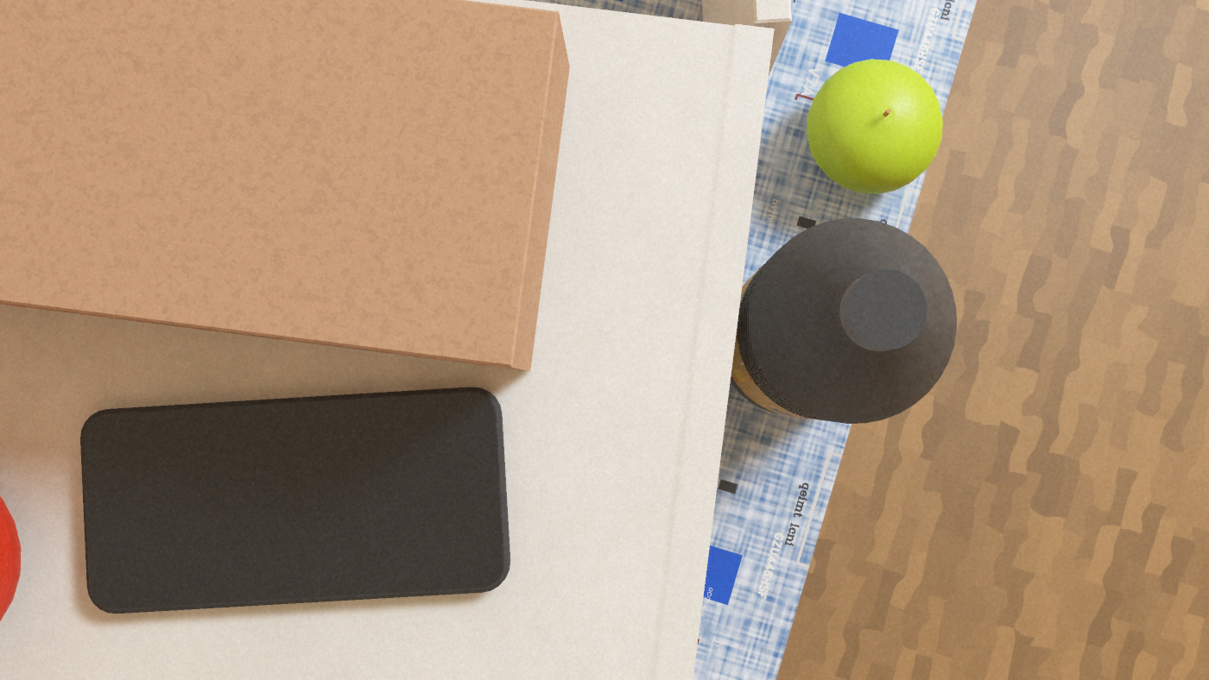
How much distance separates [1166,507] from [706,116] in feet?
4.04

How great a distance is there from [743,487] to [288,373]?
36.9cm

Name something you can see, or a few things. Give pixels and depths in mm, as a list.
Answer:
- bottle [844,324]: 527 mm

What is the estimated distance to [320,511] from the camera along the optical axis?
0.51 m

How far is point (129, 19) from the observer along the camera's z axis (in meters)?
0.45

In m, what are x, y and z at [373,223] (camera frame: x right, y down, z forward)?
(-0.074, -0.037, 0.447)

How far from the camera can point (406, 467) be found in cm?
51.3

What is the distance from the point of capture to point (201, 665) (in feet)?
1.71

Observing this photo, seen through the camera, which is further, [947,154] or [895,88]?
[947,154]

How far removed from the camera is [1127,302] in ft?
5.18

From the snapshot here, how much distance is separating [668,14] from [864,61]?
4.96 inches

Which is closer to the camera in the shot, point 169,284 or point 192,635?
point 169,284

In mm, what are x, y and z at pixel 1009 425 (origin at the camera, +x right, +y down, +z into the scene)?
(459, 97, 1577)

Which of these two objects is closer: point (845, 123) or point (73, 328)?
point (73, 328)

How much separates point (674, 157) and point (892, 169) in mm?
281

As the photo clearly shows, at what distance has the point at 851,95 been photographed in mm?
766

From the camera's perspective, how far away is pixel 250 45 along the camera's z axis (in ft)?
1.48

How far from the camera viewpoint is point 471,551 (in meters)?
0.51
